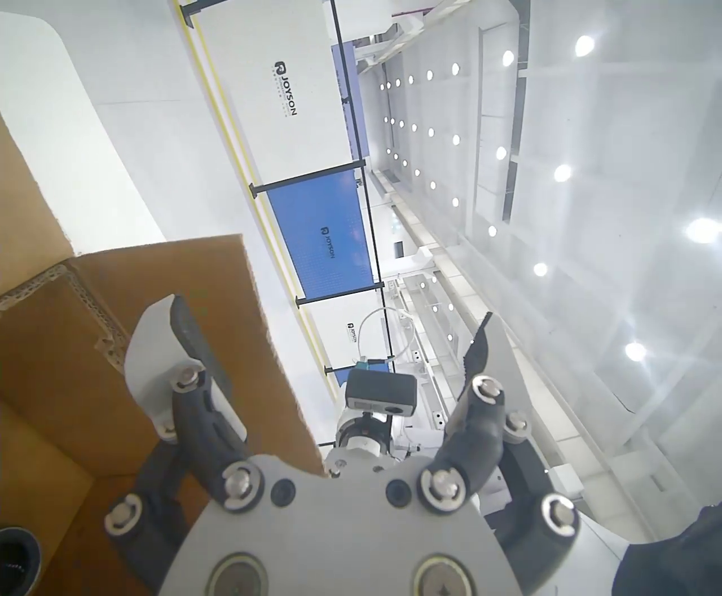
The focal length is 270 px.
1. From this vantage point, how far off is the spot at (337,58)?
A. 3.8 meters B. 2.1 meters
B. 2.1 meters
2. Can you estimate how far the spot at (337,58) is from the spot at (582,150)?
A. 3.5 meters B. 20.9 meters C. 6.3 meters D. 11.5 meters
A. 3.5 meters
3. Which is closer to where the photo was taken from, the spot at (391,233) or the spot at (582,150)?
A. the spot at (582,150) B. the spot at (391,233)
A. the spot at (582,150)
